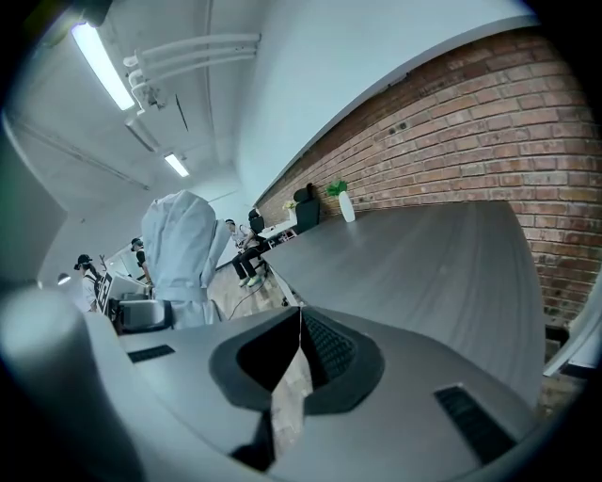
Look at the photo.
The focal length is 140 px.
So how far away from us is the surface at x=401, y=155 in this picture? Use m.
Roughly 0.633 m

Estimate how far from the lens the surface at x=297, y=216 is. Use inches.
Roughly 67.6 in

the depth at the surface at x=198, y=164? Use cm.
Roughly 331.3 cm

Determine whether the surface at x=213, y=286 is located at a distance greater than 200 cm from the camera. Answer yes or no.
Yes

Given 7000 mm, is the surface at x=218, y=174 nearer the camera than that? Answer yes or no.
Yes

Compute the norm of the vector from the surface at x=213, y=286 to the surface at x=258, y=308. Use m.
Roughly 2.013 m

